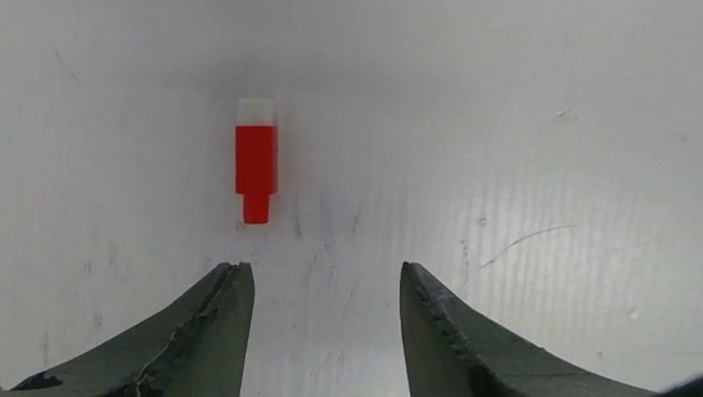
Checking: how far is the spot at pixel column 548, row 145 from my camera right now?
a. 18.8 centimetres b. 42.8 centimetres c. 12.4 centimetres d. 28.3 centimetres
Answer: a
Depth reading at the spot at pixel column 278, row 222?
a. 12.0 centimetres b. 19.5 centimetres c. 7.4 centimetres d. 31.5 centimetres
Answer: b
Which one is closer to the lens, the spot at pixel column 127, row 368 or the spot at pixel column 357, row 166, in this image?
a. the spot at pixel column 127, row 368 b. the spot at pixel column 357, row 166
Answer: a
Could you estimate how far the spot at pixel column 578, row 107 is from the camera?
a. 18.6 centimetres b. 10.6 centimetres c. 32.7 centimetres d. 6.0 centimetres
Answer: a
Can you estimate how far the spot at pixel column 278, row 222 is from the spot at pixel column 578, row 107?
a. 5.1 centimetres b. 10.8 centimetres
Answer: b
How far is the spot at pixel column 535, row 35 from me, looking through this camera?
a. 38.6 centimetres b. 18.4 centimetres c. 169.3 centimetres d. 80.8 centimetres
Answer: b
